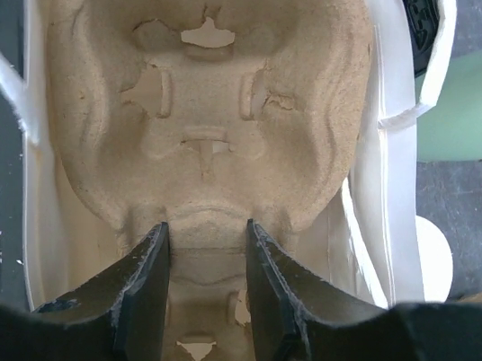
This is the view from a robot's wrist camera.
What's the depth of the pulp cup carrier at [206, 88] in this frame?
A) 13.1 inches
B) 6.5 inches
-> B
